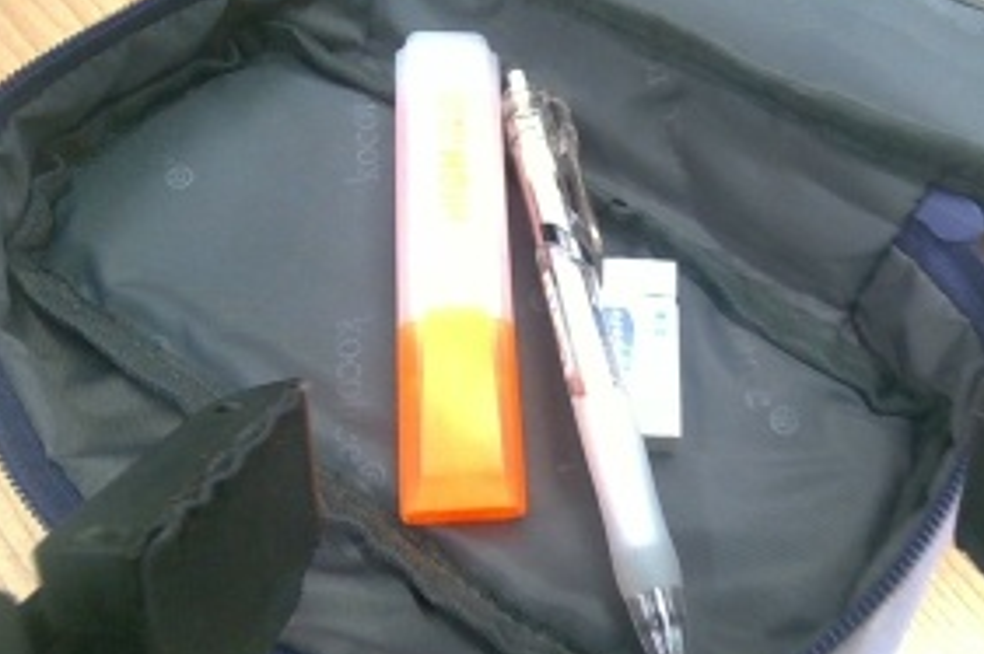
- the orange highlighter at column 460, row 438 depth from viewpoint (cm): 14.8
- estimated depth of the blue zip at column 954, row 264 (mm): 159
